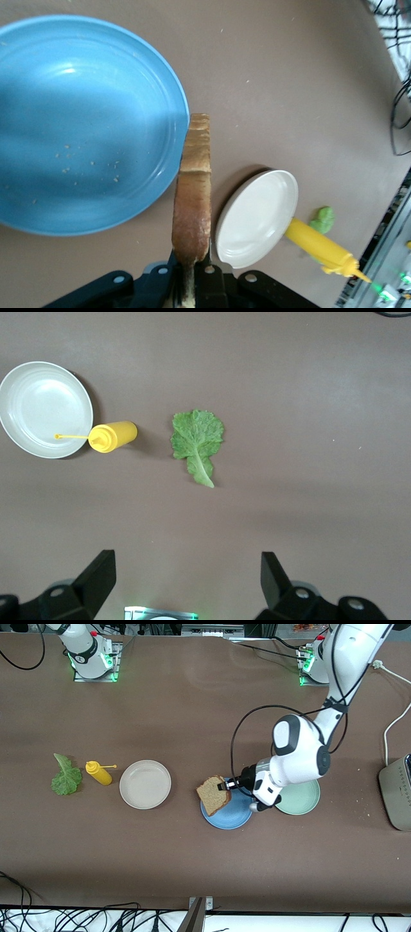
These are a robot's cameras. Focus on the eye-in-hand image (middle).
Query: Distance of the leaf at pixel 198,439 from the lens? Use m.
Result: about 0.536 meters
